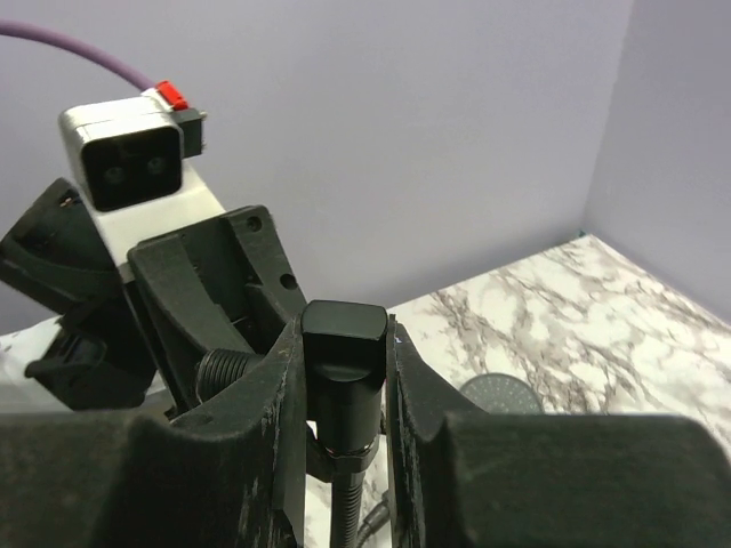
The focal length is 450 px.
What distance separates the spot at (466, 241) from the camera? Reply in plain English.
Along the camera's viewing axis, the spot at (466, 241) is 82.4cm out.
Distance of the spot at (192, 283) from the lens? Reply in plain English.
The picture puts the spot at (192, 283) at a depth of 19.2cm.
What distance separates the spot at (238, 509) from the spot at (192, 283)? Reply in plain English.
Measured in 3D, the distance from the spot at (238, 509) to the spot at (192, 283) is 14.7cm.
